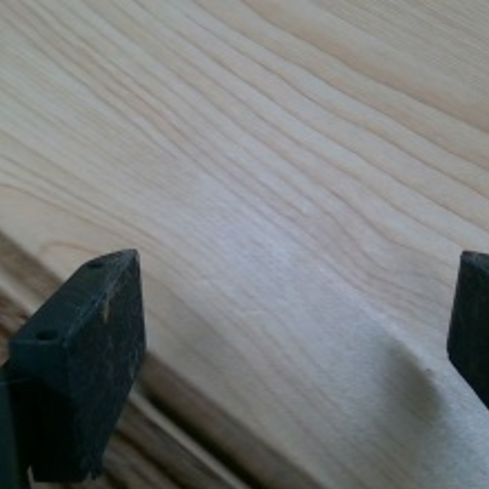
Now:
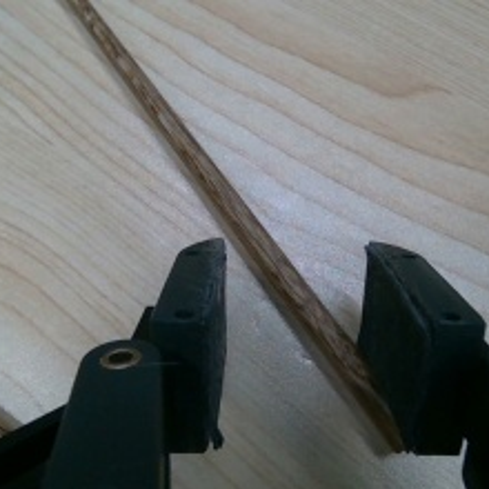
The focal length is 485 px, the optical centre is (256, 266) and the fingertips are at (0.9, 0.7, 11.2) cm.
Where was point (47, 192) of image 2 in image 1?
[175, 203]
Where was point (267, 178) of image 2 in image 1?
[382, 202]
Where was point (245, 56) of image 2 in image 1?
[353, 89]
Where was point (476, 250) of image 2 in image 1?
out of view
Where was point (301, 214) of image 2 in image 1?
[416, 236]
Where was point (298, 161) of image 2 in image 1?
[409, 187]
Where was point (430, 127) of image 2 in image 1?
out of view
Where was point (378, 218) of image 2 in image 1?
out of view
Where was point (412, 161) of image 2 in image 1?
out of view
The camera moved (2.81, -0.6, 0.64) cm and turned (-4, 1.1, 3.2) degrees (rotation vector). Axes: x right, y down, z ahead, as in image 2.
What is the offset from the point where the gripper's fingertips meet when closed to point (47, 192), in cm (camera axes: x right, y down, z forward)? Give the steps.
In image 1: (175, 203)
Lens distortion: small
Corrected for the turn = (175, 203) rotated by (4, -1.1, -3.2) degrees = (160, 173)
Shift in x = 160 - 47 = 113 px
Pixels from centre = 160 - 256 = -96 px
Depth = (focal length × move right - pixels from centre × move ahead) / shift = (485 × 2.81 - (-96) × 0.64) / 113 = (1362.85 - (-61.44)) / 113 = 1424.29 / 113 = 12.6 cm
Right of the camera = (x - centre x) × depth / focal length = (47 - 256) × 12.6 / 485 = -5.4 cm
Down from the camera = (y - centre y) × depth / focal length = (192 - 266) × 12.6 / 485 = -1.9 cm
Offset = (right, down, depth) - fingertips = (-5.4, -1.9, 12.6) - (0.9, 0.7, 11.2) = (-6.3, -2.6, 1.4) cm
Between the fingers? no
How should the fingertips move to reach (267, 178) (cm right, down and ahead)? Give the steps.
In image 1: (382, 202)
Lens distortion: small
Corrected for the turn = (382, 202) rotated by (4, -1.1, -3.2) degrees = (369, 161)
Shift in x = 369 - 267 = 102 px
Pixels from centre = 369 - 256 = 113 px
Depth = (focal length × move right - pixels from centre × move ahead) / shift = (485 × 2.81 - 113 × 0.64) / 102 = (1362.85 - 72.32) / 102 = 1290.53 / 102 = 12.7 cm
Right of the camera = (x - centre x) × depth / focal length = (267 - 256) × 12.7 / 485 = 0.3 cm
Down from the camera = (y - centre y) × depth / focal length = (178 - 266) × 12.7 / 485 = -2.3 cm
Offset = (right, down, depth) - fingertips = (0.3, -2.3, 12.7) - (0.9, 0.7, 11.2) = (-0.6, -3.0, 1.5) cm
Between the fingers? no
